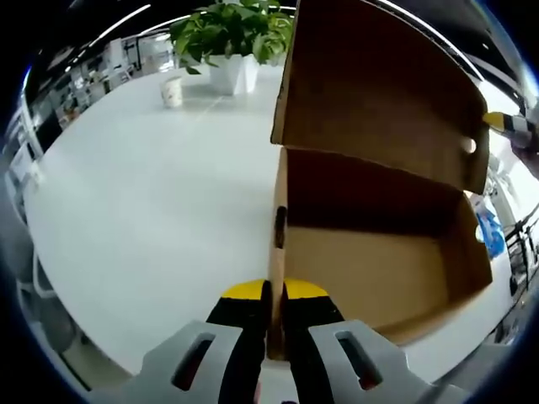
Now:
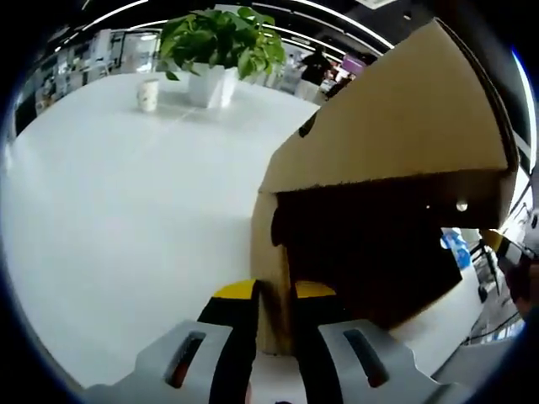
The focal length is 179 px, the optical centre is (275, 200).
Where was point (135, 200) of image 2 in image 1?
[170, 189]
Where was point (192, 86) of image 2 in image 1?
[214, 77]
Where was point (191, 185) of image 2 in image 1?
[222, 169]
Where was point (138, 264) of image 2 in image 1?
[174, 244]
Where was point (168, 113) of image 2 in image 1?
[195, 105]
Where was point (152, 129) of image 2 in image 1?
[182, 122]
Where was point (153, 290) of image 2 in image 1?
[187, 266]
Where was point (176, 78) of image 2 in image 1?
[197, 72]
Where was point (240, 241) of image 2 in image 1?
[268, 217]
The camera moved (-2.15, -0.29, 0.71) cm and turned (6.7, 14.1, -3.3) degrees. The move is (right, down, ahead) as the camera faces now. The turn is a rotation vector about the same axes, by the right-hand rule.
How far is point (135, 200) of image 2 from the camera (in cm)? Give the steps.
Same point in image 1: (170, 189)
Lens distortion: too large to triangulate
Depth ≈ 17.3 cm
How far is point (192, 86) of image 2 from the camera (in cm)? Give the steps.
Same point in image 1: (214, 77)
Lens distortion: too large to triangulate
Depth ≈ 37.2 cm
